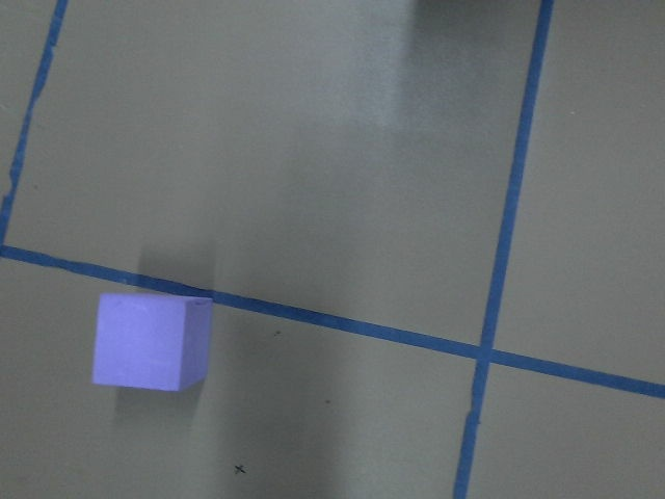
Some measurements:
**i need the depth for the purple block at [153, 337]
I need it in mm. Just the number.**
315

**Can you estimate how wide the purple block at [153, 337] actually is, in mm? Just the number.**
79

